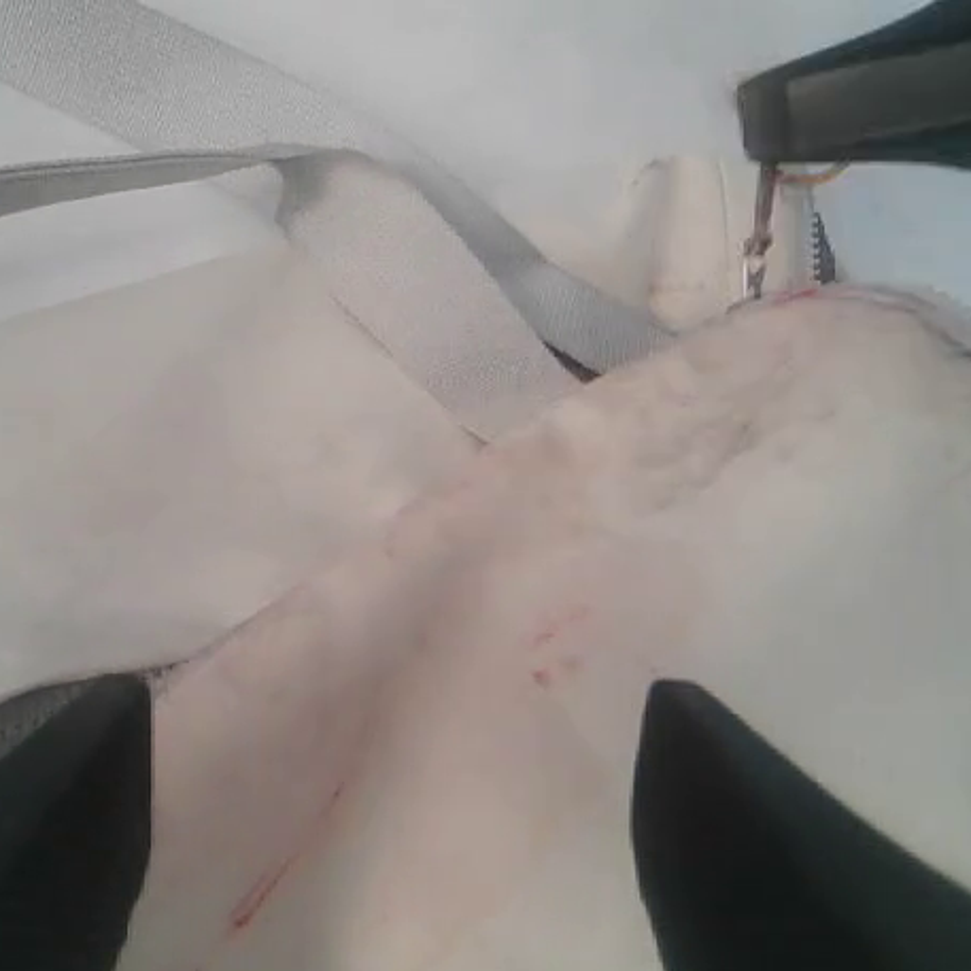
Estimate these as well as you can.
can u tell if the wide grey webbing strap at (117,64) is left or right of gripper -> left
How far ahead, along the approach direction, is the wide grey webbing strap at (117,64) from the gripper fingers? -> ~24.0cm
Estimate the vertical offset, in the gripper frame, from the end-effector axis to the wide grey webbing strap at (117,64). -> 7.3cm up
